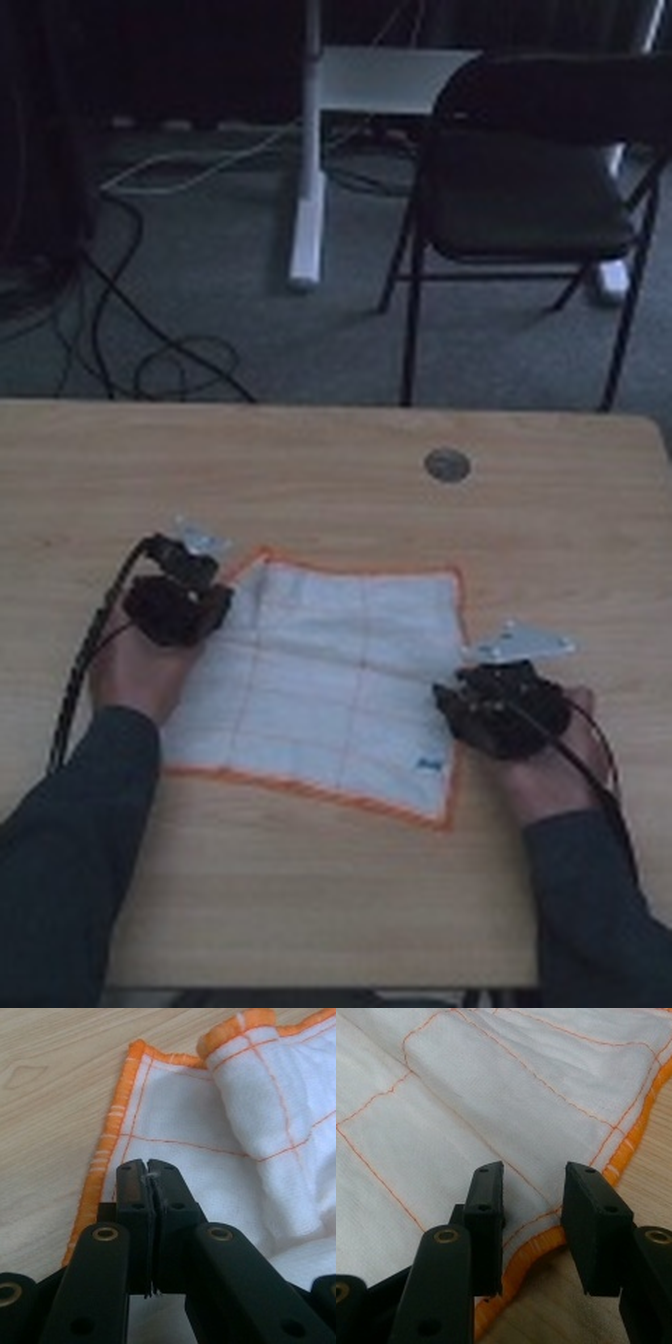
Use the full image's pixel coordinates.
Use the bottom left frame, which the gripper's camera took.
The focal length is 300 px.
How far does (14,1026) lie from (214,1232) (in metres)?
0.14

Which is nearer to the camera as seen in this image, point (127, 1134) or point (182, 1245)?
point (182, 1245)

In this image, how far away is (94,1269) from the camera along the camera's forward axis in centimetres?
5.9

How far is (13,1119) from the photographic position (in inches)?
4.65

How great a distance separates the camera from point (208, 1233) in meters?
0.07

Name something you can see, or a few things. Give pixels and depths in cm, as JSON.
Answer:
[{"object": "cloth", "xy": [184, 1113], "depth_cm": 13.2}]

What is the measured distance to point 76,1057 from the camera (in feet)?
0.44

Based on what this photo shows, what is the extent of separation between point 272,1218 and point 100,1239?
2.35 inches

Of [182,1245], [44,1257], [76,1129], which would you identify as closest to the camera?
[182,1245]

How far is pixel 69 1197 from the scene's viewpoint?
0.358 ft

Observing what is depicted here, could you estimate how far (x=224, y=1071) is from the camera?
0.13 metres

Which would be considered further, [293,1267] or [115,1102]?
[115,1102]

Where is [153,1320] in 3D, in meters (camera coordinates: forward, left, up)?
(0.096, 0.005, -0.046)

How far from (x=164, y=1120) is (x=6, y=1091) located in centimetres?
7.1

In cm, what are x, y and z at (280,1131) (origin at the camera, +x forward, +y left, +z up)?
(12.8, -4.3, 1.7)

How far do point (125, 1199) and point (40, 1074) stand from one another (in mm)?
85

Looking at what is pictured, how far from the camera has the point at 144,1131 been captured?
4.97 inches

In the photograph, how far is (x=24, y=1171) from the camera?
4.35 inches
